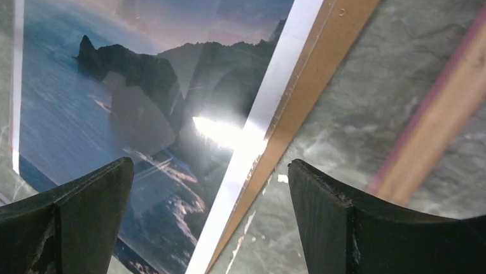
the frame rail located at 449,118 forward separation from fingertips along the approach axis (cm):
1.6
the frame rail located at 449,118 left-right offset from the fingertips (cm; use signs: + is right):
12.6
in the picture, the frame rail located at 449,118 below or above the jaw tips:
above
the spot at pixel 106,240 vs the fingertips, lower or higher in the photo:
lower
